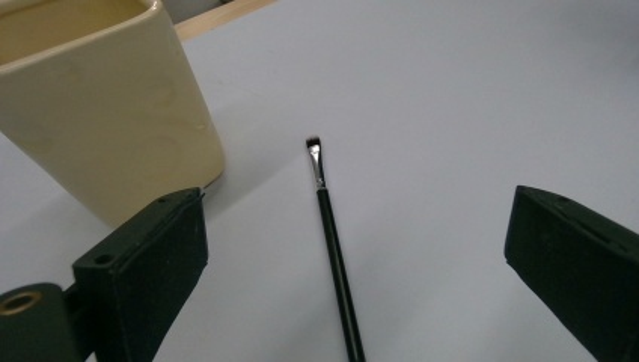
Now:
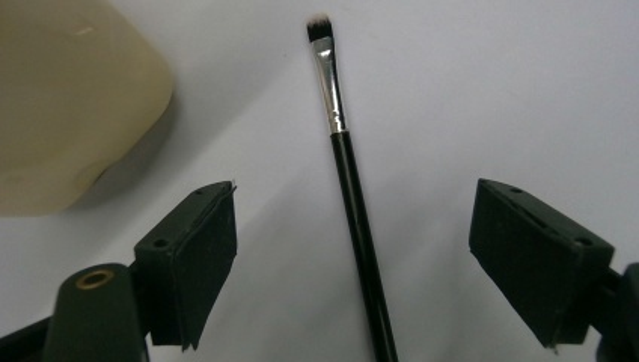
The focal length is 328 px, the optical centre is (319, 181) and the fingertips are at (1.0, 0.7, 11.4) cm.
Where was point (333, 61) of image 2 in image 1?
[320, 155]
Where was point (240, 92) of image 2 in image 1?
[263, 172]
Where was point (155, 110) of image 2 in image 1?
[209, 176]
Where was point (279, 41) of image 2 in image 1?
[289, 148]
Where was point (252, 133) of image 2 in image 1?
[268, 193]
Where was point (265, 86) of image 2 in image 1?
[279, 170]
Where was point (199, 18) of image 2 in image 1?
[245, 137]
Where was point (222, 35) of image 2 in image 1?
[256, 145]
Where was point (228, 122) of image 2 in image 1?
[253, 188]
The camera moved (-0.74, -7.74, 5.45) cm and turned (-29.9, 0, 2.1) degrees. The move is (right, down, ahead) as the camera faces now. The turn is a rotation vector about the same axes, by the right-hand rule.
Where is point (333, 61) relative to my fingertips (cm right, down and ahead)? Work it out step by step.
Match in image 1: (320, 155)
Lens distortion: small
Without the rotation = (320, 155) rotated by (29.9, 0, -2.1) degrees = (315, -44)
Disparity in y = -44 − 61 = -105 px
Pixels from centre = -44 − 181 = -225 px
Depth = (focal length × move down − pixels from centre × move ahead) ÷ disparity = (328 × (-7.74) − (-225) × 5.45) ÷ (-105) = (-2538.72 − (-1226.25)) ÷ (-105) = -1312.47 ÷ (-105) = 12.5 cm
Right of the camera = (x − centre x) × depth ÷ focal length = (333 − 319) × 12.5 ÷ 328 = 0.5 cm
Down from the camera = (y − centre y) × depth ÷ focal length = (61 − 181) × 12.5 ÷ 328 = -4.6 cm
Offset = (right, down, depth) − fingertips = (0.5, -4.6, 12.5) − (1.0, 0.7, 11.4) = (-0.5, -5.3, 1.1) cm
Between the fingers? no
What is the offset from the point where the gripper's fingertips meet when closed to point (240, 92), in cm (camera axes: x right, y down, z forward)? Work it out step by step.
Match in image 1: (263, 172)
Lens distortion: small
Without the rotation = (263, 172) rotated by (29.9, 0, -2.1) degrees = (250, -17)
Disparity in y = -17 − 92 = -109 px
Pixels from centre = -17 − 181 = -198 px
Depth = (focal length × move down − pixels from centre × move ahead) ÷ disparity = (328 × (-7.74) − (-198) × 5.45) ÷ (-109) = (-2538.72 − (-1079.1)) ÷ (-109) = -1459.62 ÷ (-109) = 13.4 cm
Right of the camera = (x − centre x) × depth ÷ focal length = (240 − 319) × 13.4 ÷ 328 = -3.2 cm
Down from the camera = (y − centre y) × depth ÷ focal length = (92 − 181) × 13.4 ÷ 328 = -3.6 cm
Offset = (right, down, depth) − fingertips = (-3.2, -3.6, 13.4) − (1.0, 0.7, 11.4) = (-4.2, -4.3, 2.0) cm
Between the fingers? no
